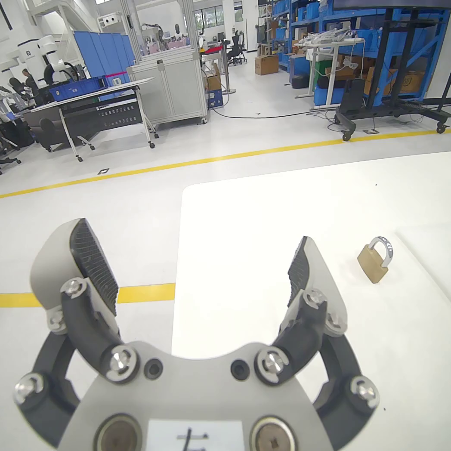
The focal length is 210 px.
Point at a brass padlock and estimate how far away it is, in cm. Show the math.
Pixel: (373, 263)
Edge pixels: (363, 271), (391, 244)
Size in the image = sqrt((391 - 363)^2 + (271 - 244)^2) = 39 px
Actual size: about 5.3 cm
Depth = focal length * actual size / size in the image = 210 * 5.3 / 39 = 28.5 cm
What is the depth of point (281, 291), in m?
0.296
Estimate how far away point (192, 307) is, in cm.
30.4
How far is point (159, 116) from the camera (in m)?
2.767
